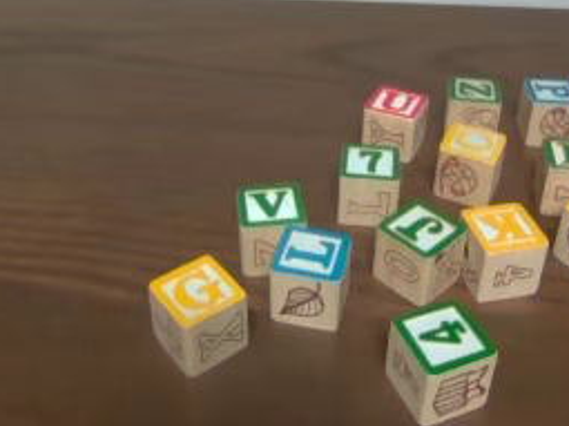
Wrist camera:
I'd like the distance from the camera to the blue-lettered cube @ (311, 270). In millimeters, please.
Estimated at 299 millimeters.
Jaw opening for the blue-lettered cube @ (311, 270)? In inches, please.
I'd estimate 1.2 inches.
